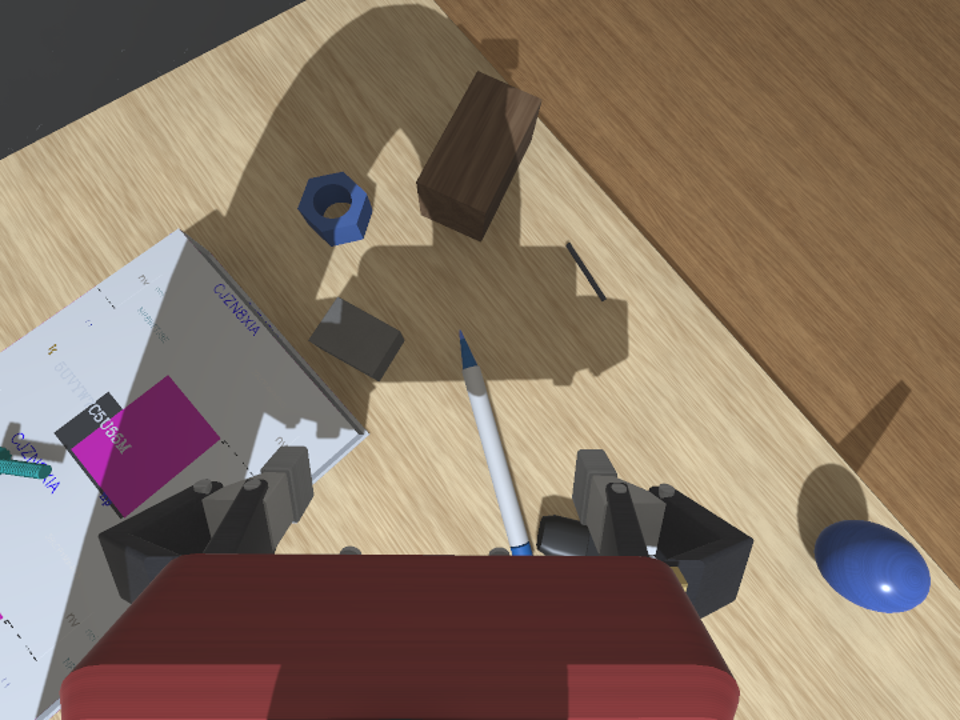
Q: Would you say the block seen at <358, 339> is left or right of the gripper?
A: Relative to the end effector, the block seen at <358, 339> falls on the left.
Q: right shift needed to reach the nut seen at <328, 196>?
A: no
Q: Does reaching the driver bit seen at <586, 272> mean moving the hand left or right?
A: Aligning the TCP with the driver bit seen at <586, 272> requires a shift to the right.
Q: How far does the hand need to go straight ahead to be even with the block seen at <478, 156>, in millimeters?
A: The fingertips would draw even with the block seen at <478, 156> after a forward move of 102mm.
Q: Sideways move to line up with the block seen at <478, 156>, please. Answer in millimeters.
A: In the left-right direction, the block seen at <478, 156> is displaced from the claw by 14mm right.
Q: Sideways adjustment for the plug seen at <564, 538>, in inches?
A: The off-center distance of the plug seen at <564, 538> from the gripper centerline is 2.2in right.
